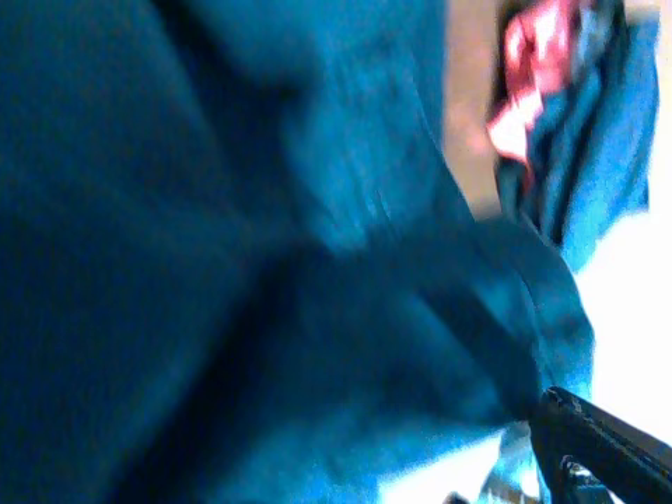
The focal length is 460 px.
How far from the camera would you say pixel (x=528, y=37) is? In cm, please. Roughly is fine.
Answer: Approximately 43 centimeters.
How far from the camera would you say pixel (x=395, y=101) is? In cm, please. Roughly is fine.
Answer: Approximately 21 centimeters.
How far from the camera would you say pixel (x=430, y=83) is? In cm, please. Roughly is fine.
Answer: Approximately 23 centimeters.
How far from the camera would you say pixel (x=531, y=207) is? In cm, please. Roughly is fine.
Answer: Approximately 49 centimeters.
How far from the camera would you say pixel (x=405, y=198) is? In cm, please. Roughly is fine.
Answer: Approximately 23 centimeters.
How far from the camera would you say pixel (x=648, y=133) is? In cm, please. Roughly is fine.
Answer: Approximately 53 centimeters.
